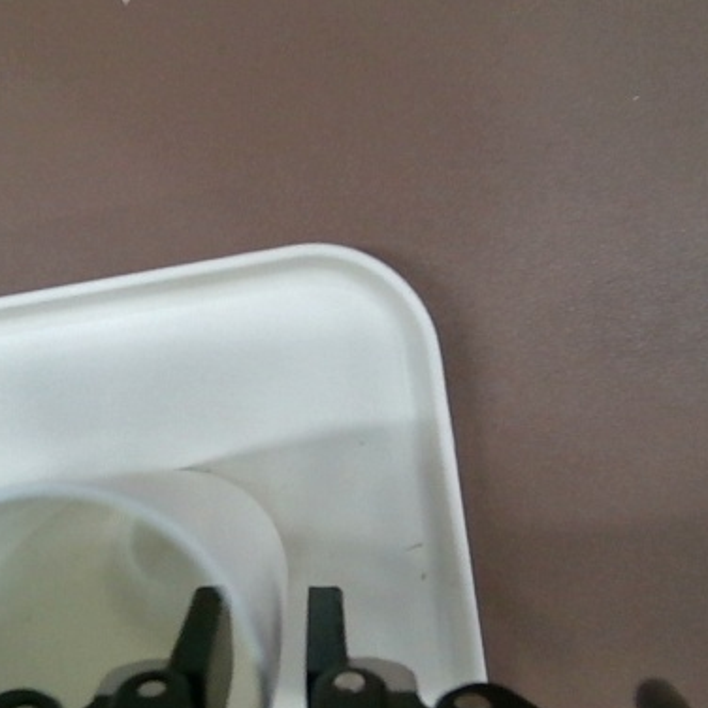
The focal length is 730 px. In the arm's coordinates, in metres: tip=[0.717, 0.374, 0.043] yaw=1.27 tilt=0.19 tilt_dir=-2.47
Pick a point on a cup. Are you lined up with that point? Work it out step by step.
Cup: at (48, 584)
Going straight down, the gripper lands at: (267, 621)
Gap right in the image ~ -0.060 m
Gap up in the image ~ 0.002 m
Image right, in the arm's axes = (cos(yaw), sin(yaw)) = (cos(1.27), sin(1.27)) = (0.296, 0.955)
Image up, in the arm's axes = (-sin(yaw), cos(yaw)) = (-0.955, 0.296)
Move = gap right * image right + gap up * image up = -0.060 * (0.296, 0.955) + 0.002 * (-0.955, 0.296) = (-0.020, -0.057) m
Target = tip + move = (0.717, 0.374) + (-0.020, -0.057) = (0.697, 0.317) m
Length of the move = sqrt((-0.020)**2 + (-0.057)**2) = 0.060 m
Lined up (within 0.02 m)? 0.060 >= 0.02, so no
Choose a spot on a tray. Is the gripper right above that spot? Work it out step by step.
Tray: at (281, 371)
Going straight down, the gripper lands at: (267, 621)
Gap right in the image ~ -0.004 m
Gap up in the image ~ 0.055 m
Image right, in the arm's axes = (cos(yaw), sin(yaw)) = (cos(1.27), sin(1.27)) = (0.296, 0.955)
Image up, in the arm's axes = (-sin(yaw), cos(yaw)) = (-0.955, 0.296)
Move = gap right * image right + gap up * image up = -0.004 * (0.296, 0.955) + 0.055 * (-0.955, 0.296) = (-0.054, 0.012) m
Target = tip + move = (0.717, 0.374) + (-0.054, 0.012) = (0.663, 0.386) m
Length of the move = sqrt((-0.054)**2 + 0.012**2) = 0.055 m
Lined up (within 0.02 m)? 0.055 >= 0.02, so no
